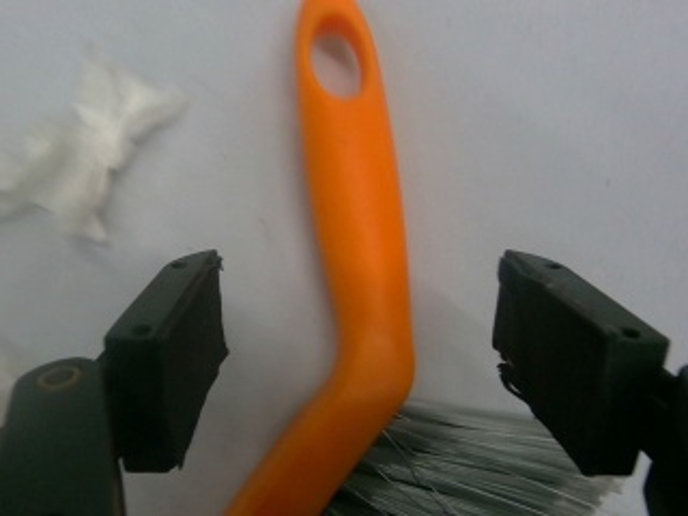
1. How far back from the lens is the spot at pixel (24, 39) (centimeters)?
Looks like 12.4 cm.
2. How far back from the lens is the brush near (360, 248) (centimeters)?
Looks like 11.5 cm.
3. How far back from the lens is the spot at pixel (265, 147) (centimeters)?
Looks like 12.8 cm.
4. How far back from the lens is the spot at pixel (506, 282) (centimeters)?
Looks like 9.6 cm.
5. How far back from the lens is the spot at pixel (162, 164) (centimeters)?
Looks like 12.4 cm.
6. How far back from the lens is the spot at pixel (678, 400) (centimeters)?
Looks like 6.6 cm.
